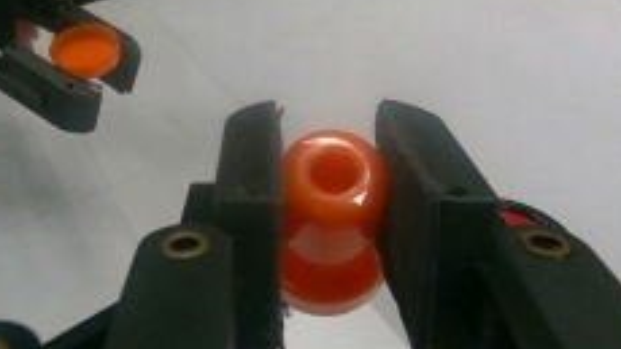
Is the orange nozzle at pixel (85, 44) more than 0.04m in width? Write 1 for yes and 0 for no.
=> 0
